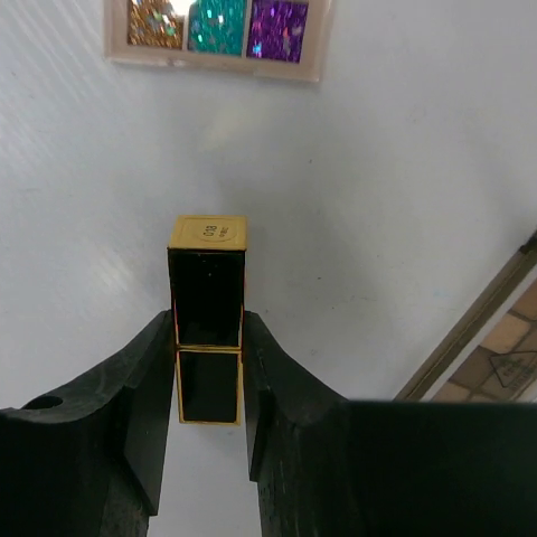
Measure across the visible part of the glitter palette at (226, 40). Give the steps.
Actual size ≈ 7.2 cm
Opposite edges: (106, 40), (326, 40)
Apparent size = 326 − 106 = 220 px
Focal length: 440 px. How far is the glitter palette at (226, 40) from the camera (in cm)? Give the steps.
Depth = focal length × actual size / apparent size = 440 × 7.2 / 220 = 14.4 cm
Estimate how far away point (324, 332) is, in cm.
19.7
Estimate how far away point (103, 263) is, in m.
0.178
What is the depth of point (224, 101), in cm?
15.2
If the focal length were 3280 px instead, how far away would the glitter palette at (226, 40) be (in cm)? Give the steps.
Depth = focal length × actual size / apparent size = 3280 × 7.2 / 220 = 107.3 cm
